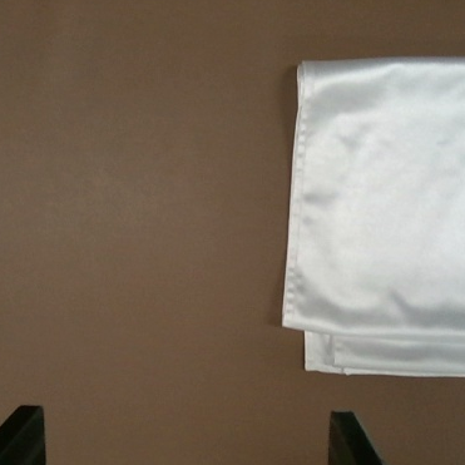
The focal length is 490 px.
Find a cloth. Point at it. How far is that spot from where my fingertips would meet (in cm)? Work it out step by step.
Where the fingertips would meet: at (187, 433), depth: about 16.4 cm
Cloth: at (453, 247), depth: about 55.3 cm
Forward = object depth - fingertip depth = 55.3 - 16.4 = 38.9 cm
Right of the fingertips: about 27.9 cm
Down from the fingertips: about -6.5 cm
Distance = sqrt(forward^2 + right^2 + down^2) = sqrt(38.9^2 + 27.9^2 + (-6.5)^2) = 48.3 cm
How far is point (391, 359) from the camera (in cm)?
55.6
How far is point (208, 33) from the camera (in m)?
0.570
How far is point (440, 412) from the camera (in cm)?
56.1
